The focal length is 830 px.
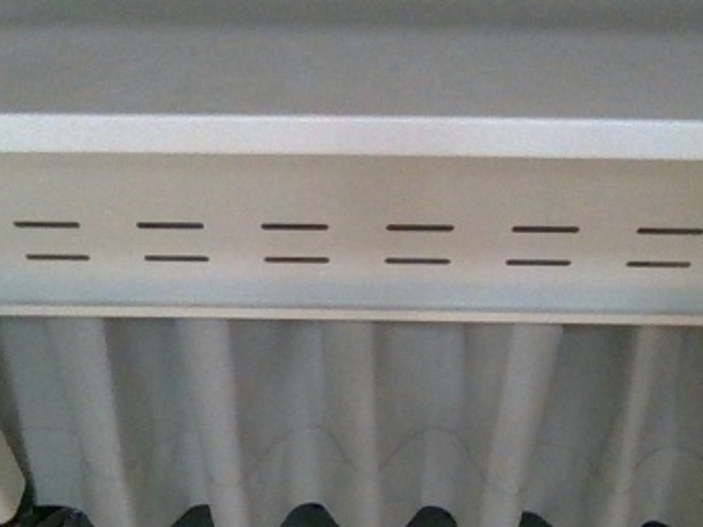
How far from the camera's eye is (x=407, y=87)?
1.494 feet

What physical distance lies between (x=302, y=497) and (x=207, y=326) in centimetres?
22.8

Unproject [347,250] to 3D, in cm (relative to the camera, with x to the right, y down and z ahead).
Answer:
(-0.3, -0.8, 56.5)

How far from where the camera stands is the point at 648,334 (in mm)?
693

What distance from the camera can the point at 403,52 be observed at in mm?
508

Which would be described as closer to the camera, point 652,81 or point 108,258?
point 652,81

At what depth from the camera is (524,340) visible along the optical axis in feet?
2.258

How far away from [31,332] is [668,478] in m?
0.615

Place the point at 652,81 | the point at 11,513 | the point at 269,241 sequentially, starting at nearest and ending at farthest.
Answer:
the point at 652,81, the point at 269,241, the point at 11,513

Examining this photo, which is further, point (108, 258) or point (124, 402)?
point (124, 402)

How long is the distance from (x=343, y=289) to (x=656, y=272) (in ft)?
0.726

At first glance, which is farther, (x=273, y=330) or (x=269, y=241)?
(x=273, y=330)

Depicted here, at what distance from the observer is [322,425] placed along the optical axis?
76.9 centimetres

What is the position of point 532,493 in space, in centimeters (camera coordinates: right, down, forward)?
(18.4, 23.3, 81.9)

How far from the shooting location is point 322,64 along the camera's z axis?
48.8 cm

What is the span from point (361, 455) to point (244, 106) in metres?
0.406

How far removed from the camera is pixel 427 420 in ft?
2.438

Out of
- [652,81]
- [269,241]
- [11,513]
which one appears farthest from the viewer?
[11,513]

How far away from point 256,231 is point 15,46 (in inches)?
7.29

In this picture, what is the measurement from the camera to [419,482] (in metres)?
0.782

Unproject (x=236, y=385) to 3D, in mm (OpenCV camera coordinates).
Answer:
(-102, 109, 720)

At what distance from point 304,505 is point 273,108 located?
1.743ft

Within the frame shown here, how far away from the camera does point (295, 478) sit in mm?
801
